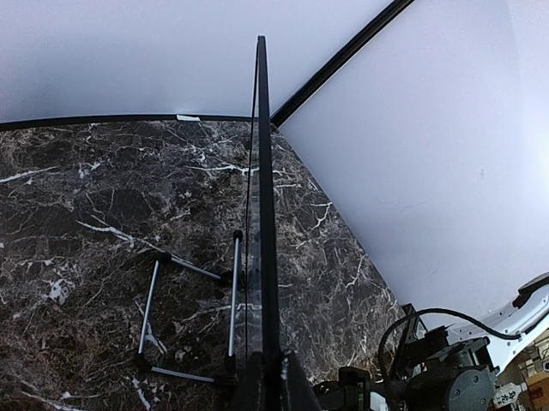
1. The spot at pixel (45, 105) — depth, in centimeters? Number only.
34.4
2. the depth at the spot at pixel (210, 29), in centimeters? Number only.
43.9
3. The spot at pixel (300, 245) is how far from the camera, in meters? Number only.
0.599
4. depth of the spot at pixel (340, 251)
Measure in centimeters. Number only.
69.5
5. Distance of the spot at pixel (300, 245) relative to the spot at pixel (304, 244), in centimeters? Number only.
1.5
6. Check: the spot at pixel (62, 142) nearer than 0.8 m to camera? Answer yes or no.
yes
